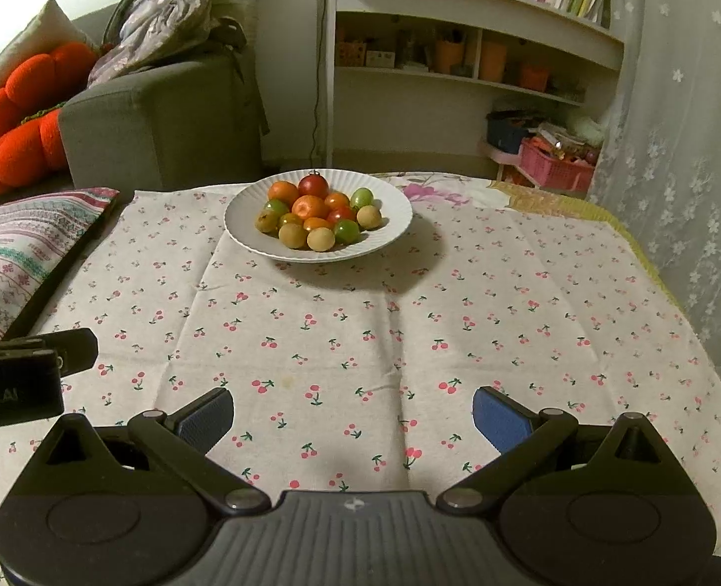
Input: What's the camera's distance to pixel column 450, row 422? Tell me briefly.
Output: Roughly 25.4 centimeters from the viewpoint.
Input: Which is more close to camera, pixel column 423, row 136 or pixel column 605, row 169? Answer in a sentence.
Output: That would be pixel column 605, row 169.
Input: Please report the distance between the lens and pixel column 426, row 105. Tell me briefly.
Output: Estimated at 127.0 centimeters.
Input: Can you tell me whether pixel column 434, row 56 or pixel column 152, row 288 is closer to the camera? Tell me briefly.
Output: Looks like pixel column 152, row 288.
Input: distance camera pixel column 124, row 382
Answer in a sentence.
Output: Its depth is about 26.1 centimeters.
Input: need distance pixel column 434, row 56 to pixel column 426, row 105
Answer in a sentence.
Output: I'd say 22.7 centimeters.
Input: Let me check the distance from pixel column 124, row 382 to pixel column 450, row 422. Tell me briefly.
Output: Somewhere around 26.7 centimeters.
